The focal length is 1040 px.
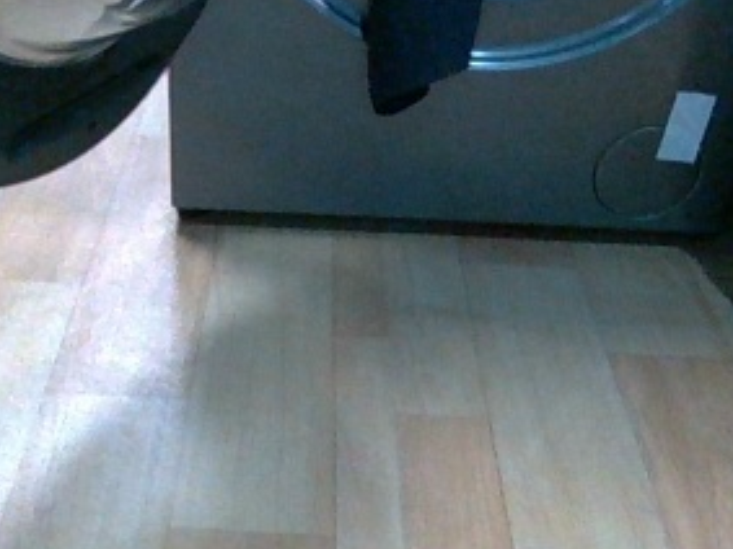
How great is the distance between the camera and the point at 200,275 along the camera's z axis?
1048 mm

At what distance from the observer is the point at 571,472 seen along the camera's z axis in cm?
86.6

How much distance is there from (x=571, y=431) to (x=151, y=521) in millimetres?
369

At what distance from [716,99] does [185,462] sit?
63.4 centimetres

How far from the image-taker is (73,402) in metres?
0.872

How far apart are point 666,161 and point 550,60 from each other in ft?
0.595

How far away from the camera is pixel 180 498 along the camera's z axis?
79.6cm

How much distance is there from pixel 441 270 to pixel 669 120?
276 millimetres

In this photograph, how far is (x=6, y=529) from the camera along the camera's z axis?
0.750 meters

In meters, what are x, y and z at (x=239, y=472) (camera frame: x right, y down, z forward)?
(-0.102, 0.159, 0.827)

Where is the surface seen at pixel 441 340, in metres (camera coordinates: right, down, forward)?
(0.071, 0.063, 0.996)

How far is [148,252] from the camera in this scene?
107.1 centimetres

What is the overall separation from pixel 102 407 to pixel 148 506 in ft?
0.399

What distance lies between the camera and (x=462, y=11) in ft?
3.095

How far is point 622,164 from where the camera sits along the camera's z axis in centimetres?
110.1

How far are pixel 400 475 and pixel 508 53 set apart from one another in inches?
16.83

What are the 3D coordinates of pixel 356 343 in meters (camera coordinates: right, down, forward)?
(-0.011, 0.065, 0.979)

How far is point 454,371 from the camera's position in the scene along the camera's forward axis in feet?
3.151
